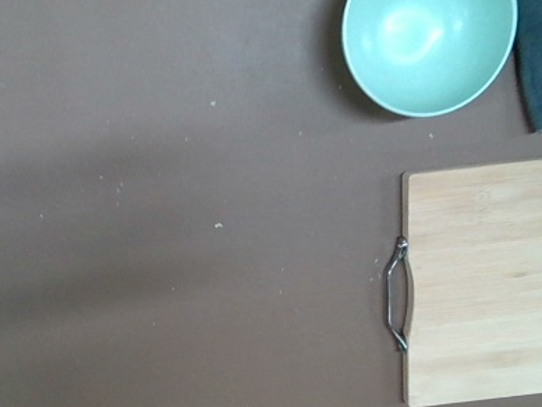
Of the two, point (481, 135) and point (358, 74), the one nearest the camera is point (358, 74).
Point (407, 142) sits 50 centimetres from the camera.
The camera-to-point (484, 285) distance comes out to 53 centimetres.
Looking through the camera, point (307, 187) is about 50 centimetres away.
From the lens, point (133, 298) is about 49 centimetres away.
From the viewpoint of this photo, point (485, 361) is 55 centimetres away.
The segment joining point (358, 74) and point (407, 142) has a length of 10 centimetres.
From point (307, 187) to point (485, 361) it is 25 centimetres.
